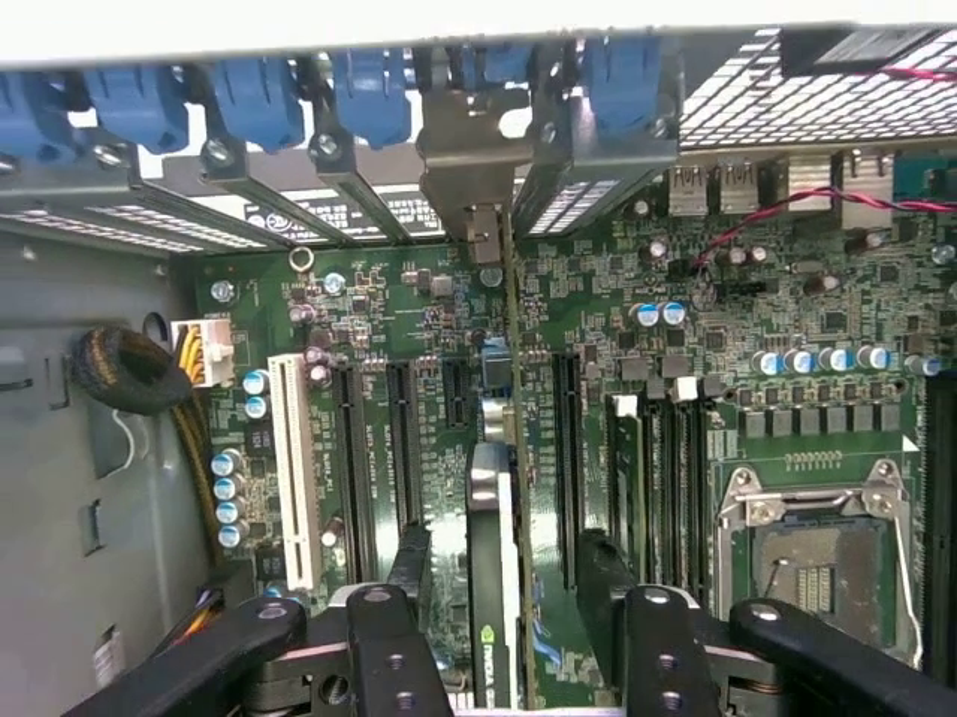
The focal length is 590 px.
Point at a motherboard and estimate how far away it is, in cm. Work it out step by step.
Location: (719, 414)
Edges: (217, 497), (922, 426)
Size in the image = sqrt((922 - 217)**2 + (497 - 426)**2) = 709 px
Actual size ~ 27.1 cm
Distance from the camera = focal length * actual size / size in the image = 590 * 27.1 / 709 = 22.6 cm
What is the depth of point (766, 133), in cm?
16.9
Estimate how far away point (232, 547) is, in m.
0.22
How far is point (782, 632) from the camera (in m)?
0.09
